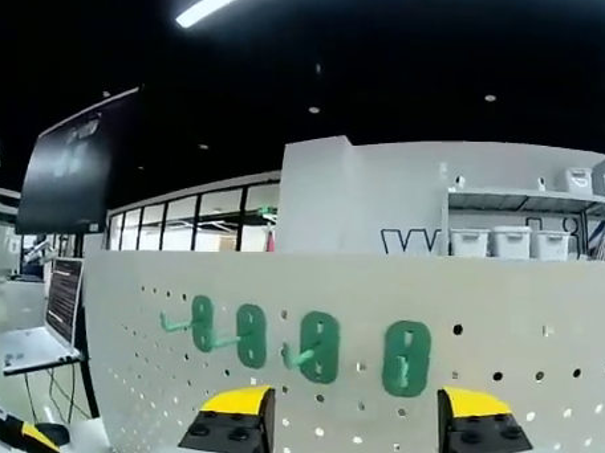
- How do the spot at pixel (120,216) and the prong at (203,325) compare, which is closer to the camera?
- The prong at (203,325).
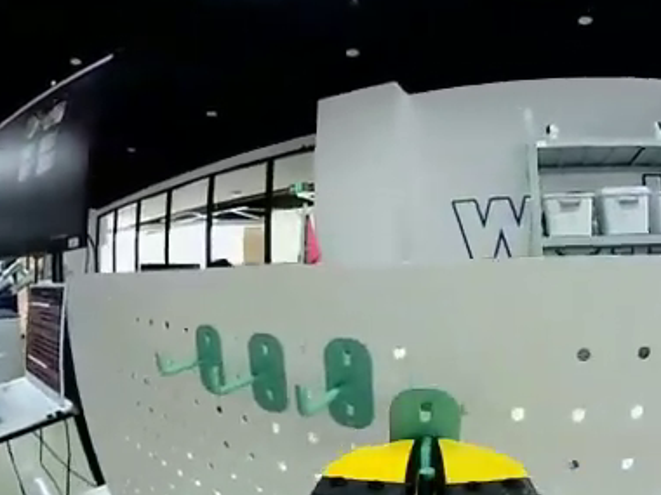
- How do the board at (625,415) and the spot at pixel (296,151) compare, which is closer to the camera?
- The board at (625,415).
